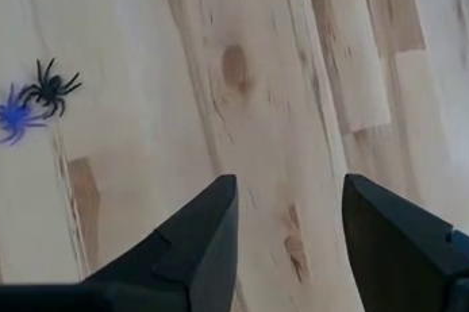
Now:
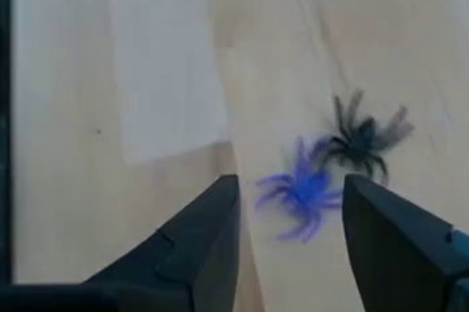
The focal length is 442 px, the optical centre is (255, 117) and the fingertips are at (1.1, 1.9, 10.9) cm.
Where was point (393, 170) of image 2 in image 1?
[68, 108]
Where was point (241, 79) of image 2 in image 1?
out of view
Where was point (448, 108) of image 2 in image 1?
[103, 75]
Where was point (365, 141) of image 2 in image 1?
[53, 89]
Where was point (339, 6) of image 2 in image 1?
out of view
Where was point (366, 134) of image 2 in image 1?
[54, 85]
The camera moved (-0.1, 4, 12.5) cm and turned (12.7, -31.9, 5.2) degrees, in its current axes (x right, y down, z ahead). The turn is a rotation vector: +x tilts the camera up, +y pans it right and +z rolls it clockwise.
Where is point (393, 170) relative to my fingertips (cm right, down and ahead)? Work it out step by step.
Match in image 1: (68, 108)
Lens distortion: too large to triangulate
Depth ≈ 14.3 cm
Right of the camera = (x − centre x) × depth ÷ focal length = (393 − 255) × 14.3 ÷ 442 = 4.5 cm
Down from the camera = (y − centre y) × depth ÷ focal length = (170 − 117) × 14.3 ÷ 442 = 1.7 cm
From the fingertips = (right, down, depth) − fingertips = (4.5, 1.7, 14.3) − (1.1, 1.9, 10.9) = (3.4, -0.2, 3.4) cm
Would the fingertips close on that exact spot? no
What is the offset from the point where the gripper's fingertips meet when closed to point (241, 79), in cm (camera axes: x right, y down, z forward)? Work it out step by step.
Match in image 1: out of view, so can't triangulate
Depth ≈ 16.8 cm
Right of the camera = (x − centre x) × depth ÷ focal length = (241 − 255) × 16.8 ÷ 442 = -0.5 cm
Down from the camera = (y − centre y) × depth ÷ focal length = (79 − 117) × 16.8 ÷ 442 = -1.4 cm
From the fingertips = (right, down, depth) − fingertips = (-0.5, -1.4, 16.8) − (1.1, 1.9, 10.9) = (-1.6, -3.3, 5.9) cm
Would the fingertips close on that exact spot? no
